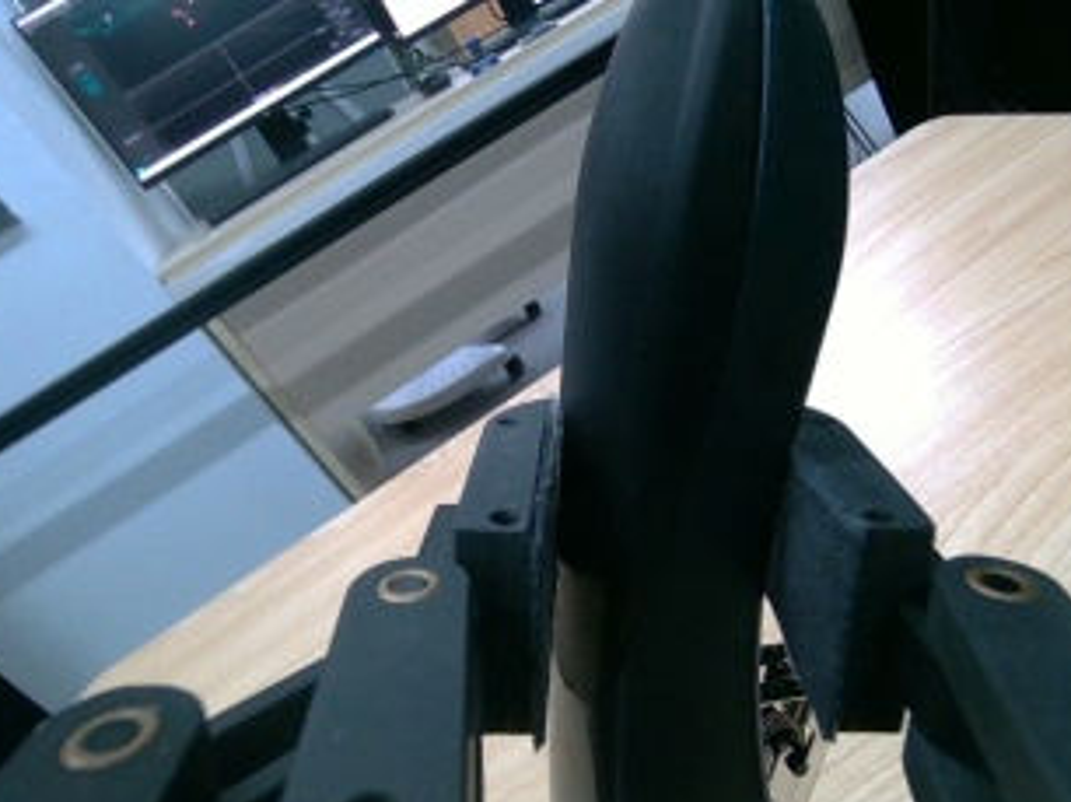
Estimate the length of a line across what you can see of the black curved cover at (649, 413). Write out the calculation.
Physical span ≈ 2.8 cm
Edges: (563, 405), (796, 429)
Apparent span = √((796 - 563)² + (429 - 405)²) = 234 px
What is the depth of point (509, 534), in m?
0.075
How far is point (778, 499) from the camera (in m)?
0.088
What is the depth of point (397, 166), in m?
1.121
